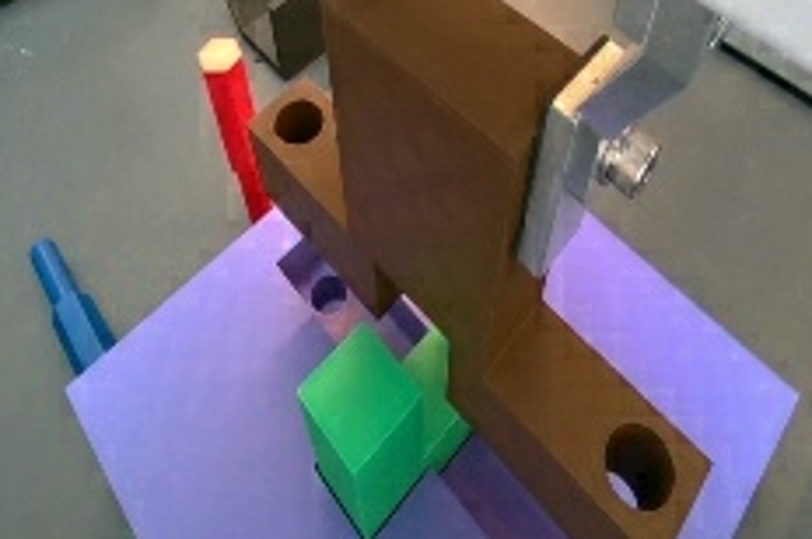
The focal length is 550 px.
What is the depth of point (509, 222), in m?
0.126
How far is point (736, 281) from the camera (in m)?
0.326
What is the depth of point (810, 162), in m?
0.369
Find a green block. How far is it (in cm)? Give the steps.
Pixel: (362, 411)
Edges: (324, 362), (408, 487)
Apparent span = √((408 − 324)² + (487 − 362)²) = 151 px
Real span ≈ 5.2 cm
Distance = focal length × real span ÷ apparent span = 550 × 5.2 ÷ 151 = 18.9 cm
